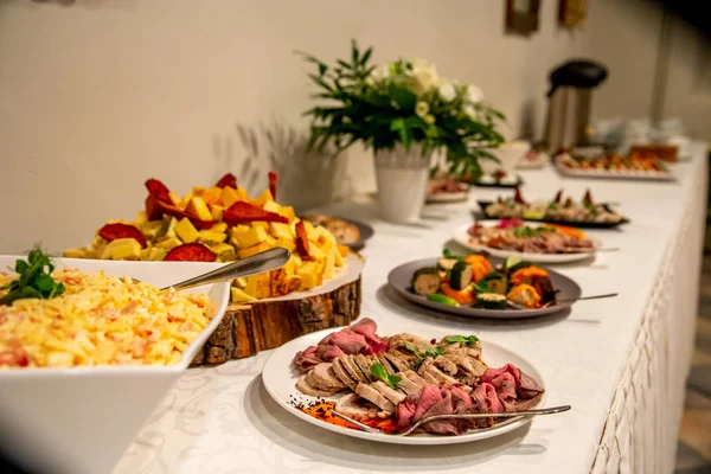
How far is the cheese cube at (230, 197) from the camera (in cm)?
100.5
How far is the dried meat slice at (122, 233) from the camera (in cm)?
91.5
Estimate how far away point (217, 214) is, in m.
0.970
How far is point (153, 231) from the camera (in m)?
0.956
